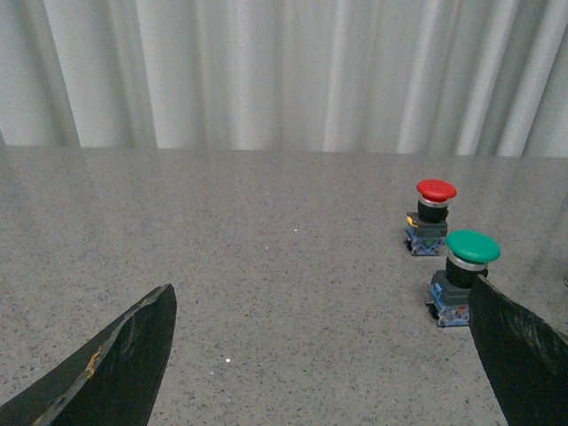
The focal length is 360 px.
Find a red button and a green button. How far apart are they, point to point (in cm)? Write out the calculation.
Red button: at (437, 191), depth: about 34.6 cm
Green button: at (472, 246), depth: about 26.5 cm
Offset across the image: about 4.8 cm
Depth offset = 34.6 - 26.5 = 8.1 cm
Distance = sqrt(offset across the image^2 + depth offset^2) = sqrt(4.8^2 + 8.1^2) = 9.4 cm
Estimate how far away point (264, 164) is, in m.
0.62
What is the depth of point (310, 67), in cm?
61.5
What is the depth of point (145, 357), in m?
0.08
